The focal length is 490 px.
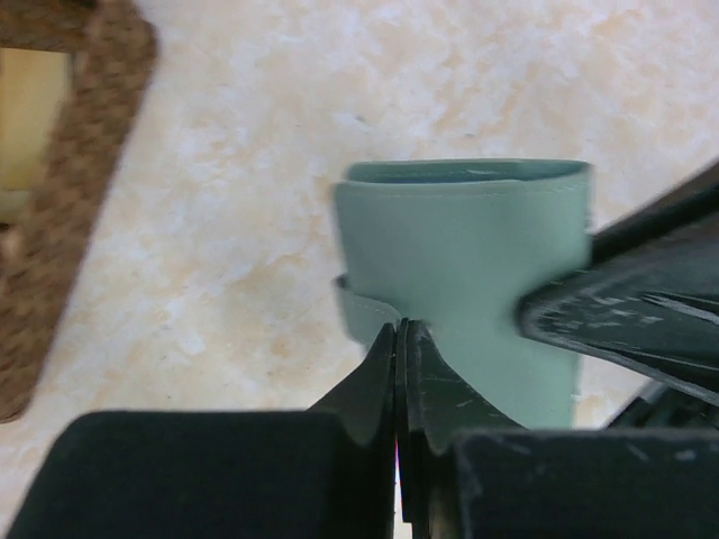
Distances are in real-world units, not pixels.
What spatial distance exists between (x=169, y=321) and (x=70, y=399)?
73 millimetres

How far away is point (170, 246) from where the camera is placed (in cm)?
32.7

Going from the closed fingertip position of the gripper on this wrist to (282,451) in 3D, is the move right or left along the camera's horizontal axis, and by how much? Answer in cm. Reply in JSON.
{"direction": "left", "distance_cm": 2.0}

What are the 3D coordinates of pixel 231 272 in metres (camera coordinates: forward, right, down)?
(0.332, -0.084, 0.002)

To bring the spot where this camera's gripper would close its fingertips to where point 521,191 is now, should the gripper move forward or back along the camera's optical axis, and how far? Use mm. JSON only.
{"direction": "back", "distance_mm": 22}

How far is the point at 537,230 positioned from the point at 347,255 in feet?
0.206

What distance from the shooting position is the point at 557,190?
0.406 ft

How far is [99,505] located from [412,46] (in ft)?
1.231

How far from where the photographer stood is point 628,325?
0.132 metres

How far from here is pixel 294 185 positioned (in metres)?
0.340

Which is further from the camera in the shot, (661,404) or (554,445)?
(661,404)

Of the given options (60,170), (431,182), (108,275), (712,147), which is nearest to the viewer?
(431,182)

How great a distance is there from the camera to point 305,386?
0.336 meters

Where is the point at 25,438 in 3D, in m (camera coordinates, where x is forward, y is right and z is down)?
(0.310, -0.201, 0.102)

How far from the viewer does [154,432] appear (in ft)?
0.116

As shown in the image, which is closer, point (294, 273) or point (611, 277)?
point (611, 277)

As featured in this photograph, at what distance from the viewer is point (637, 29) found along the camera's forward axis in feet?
1.269

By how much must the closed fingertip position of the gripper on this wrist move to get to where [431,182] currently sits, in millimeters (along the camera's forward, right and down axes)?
(4, 9, -47)

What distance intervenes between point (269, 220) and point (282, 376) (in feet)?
0.348

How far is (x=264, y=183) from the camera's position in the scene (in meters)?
0.337

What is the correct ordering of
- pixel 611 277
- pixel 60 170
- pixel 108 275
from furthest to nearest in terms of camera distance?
pixel 108 275 → pixel 60 170 → pixel 611 277

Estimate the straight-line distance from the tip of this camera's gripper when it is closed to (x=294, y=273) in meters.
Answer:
0.198

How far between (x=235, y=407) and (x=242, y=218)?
125mm

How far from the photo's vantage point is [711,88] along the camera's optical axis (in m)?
0.396

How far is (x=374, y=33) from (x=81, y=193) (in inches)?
8.71

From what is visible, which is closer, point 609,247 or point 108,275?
point 609,247

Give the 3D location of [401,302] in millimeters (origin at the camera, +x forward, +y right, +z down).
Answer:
(158, 14, 11)
